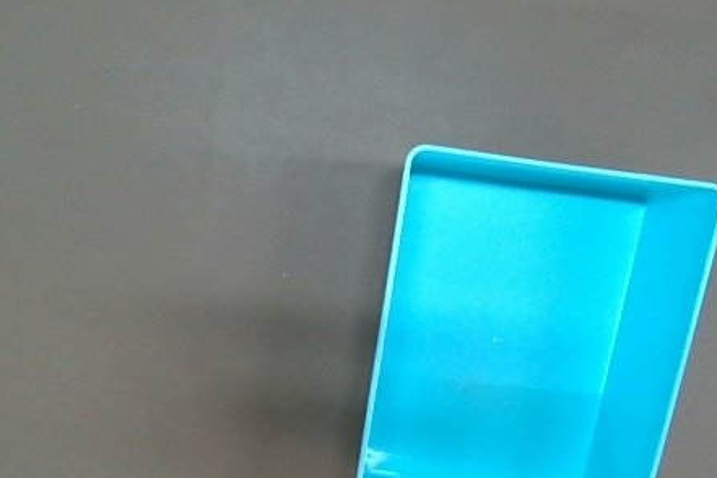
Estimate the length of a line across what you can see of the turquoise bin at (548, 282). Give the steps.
True span: about 25.2 cm
Edges: (380, 335), (680, 381)
Span in pixels = sqrt((680 - 380)^2 + (381 - 335)^2) = 304 px
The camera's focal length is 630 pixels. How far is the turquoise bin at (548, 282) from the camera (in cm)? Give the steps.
Distance from the camera = focal length * true span / span in pixels = 630 * 25.2 / 304 = 52.2 cm
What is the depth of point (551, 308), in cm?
58.4
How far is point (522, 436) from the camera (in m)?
0.612
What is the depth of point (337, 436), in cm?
61.7
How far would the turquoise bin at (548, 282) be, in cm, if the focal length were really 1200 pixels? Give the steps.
Distance from the camera = focal length * true span / span in pixels = 1200 * 25.2 / 304 = 99.5 cm
